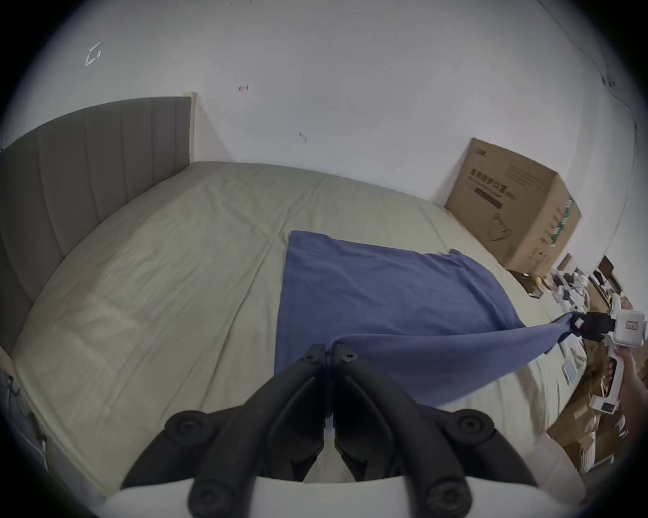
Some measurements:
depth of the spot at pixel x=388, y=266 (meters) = 0.435
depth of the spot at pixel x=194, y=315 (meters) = 0.242
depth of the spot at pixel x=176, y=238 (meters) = 0.359
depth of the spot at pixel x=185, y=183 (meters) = 0.608
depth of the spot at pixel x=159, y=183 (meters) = 0.585
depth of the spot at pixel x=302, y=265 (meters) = 0.368
